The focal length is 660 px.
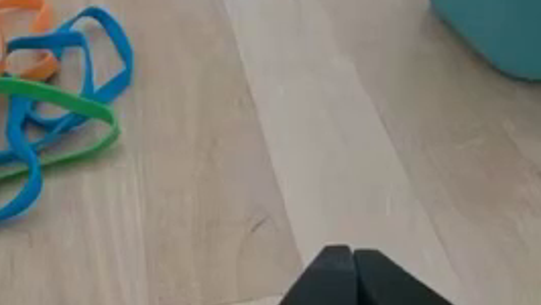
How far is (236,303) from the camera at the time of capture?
0.19 metres

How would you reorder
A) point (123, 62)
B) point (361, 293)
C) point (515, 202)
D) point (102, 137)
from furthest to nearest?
point (123, 62) → point (102, 137) → point (515, 202) → point (361, 293)

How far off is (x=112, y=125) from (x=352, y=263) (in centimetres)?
16.2

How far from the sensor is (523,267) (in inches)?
8.08

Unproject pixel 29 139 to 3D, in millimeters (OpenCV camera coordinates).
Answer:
(-87, -5, 241)

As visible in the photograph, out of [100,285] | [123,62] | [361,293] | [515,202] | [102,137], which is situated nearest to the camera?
[361,293]

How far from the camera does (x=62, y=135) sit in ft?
0.81

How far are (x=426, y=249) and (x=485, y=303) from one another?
0.083ft

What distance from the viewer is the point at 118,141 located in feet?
0.80

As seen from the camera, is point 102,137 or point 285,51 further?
point 285,51

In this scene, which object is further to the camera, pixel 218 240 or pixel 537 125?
pixel 537 125

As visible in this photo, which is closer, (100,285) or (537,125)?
(100,285)

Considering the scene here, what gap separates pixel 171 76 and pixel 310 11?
0.08 metres

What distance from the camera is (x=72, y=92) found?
26.4 cm

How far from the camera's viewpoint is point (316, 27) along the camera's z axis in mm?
302

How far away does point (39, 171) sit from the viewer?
224mm

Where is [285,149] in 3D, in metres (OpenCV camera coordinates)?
(0.006, -0.001, 0.242)

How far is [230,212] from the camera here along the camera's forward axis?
21.9 cm

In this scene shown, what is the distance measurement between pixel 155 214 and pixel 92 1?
5.53 inches

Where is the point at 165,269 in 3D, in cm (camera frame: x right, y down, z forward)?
(-3.2, 3.6, 20.2)

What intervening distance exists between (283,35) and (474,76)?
86mm

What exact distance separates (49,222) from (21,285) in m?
0.03

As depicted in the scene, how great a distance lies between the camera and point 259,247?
0.21m
